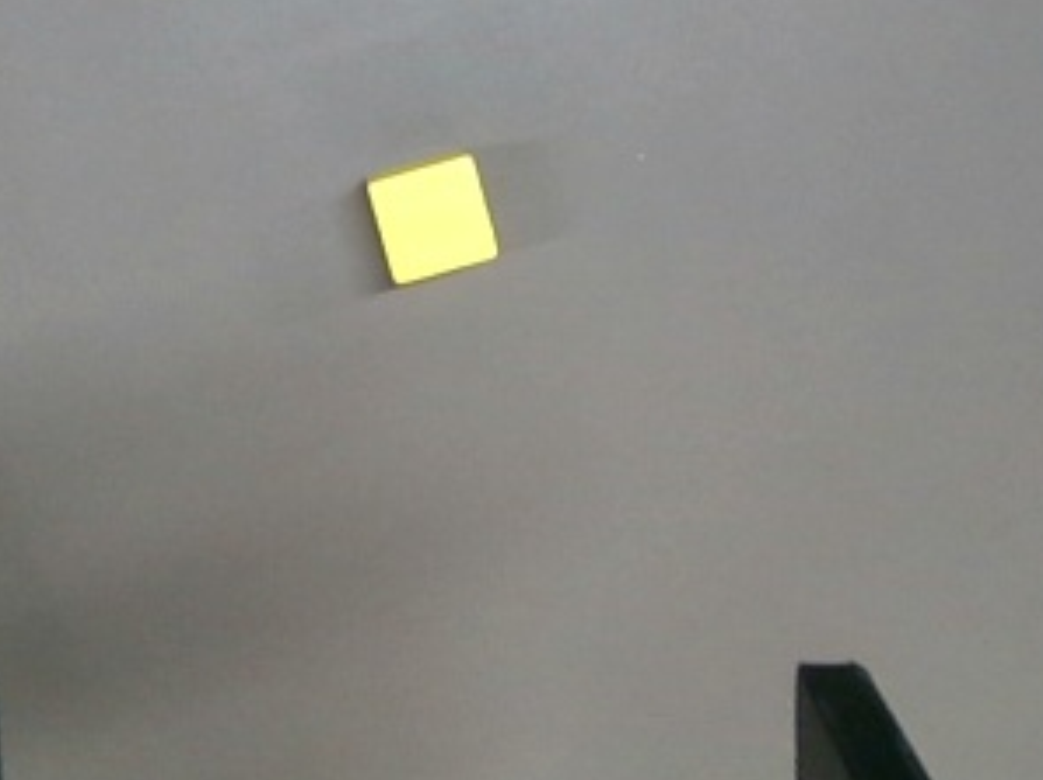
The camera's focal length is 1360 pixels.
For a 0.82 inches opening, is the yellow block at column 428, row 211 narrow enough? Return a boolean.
false
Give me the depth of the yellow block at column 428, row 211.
It's 0.629 metres away.
